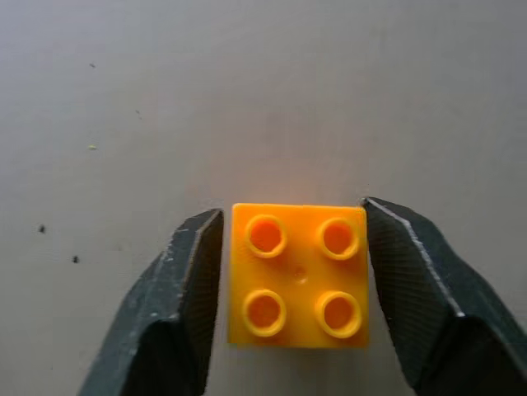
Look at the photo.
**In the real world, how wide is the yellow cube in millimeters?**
Approx. 36 mm.

